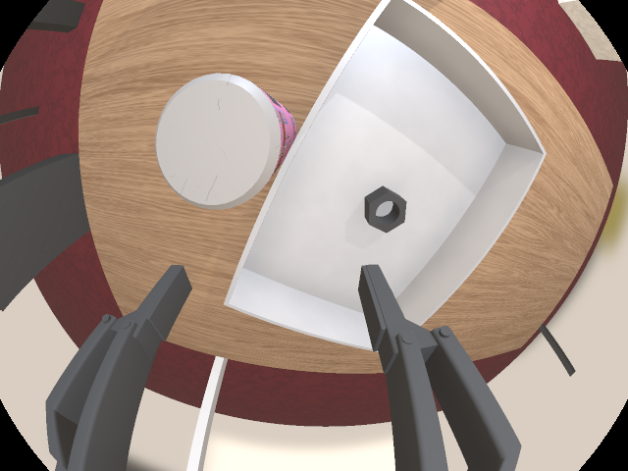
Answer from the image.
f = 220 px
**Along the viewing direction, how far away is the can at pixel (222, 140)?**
8.3 cm

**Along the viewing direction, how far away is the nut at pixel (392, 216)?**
22.0 cm

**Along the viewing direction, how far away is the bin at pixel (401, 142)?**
19.3 cm

